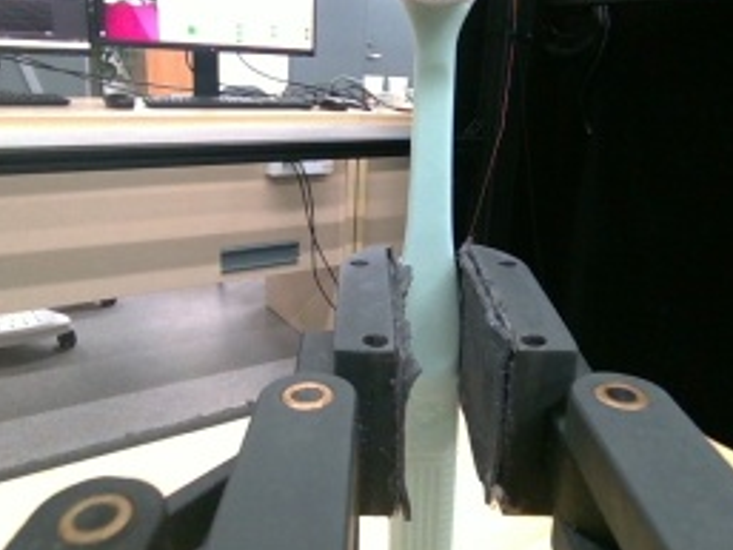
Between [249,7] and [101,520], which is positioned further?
[249,7]

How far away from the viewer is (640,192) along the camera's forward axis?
1354mm

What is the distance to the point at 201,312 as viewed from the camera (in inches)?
87.47

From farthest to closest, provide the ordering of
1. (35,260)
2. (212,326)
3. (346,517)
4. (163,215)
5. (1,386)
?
(212,326) > (1,386) > (163,215) > (35,260) > (346,517)

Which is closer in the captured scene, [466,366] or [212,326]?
[466,366]

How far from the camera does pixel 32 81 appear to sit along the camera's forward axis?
1662 millimetres

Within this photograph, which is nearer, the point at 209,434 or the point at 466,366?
the point at 466,366

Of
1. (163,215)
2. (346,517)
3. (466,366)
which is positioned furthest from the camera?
(163,215)

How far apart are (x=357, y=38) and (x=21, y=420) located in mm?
2405

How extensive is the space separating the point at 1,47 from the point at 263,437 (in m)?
1.826

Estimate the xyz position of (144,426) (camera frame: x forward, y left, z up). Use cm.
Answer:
(152.9, 55.0, -37.3)

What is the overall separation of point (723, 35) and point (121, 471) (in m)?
1.247

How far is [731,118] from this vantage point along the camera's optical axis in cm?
115.1

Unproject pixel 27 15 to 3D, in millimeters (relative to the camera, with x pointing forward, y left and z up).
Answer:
(1540, 858, 656)

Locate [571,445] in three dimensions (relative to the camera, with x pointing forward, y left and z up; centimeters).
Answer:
(7.4, -2.4, -2.0)

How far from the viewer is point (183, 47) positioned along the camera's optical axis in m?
1.741

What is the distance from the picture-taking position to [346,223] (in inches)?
68.24

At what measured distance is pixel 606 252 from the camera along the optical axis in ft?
4.781

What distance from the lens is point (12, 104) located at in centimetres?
145.6

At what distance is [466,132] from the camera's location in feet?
4.940

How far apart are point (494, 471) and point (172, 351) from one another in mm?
1952

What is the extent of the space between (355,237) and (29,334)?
1.011 meters

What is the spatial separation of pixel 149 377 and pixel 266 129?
87.1cm
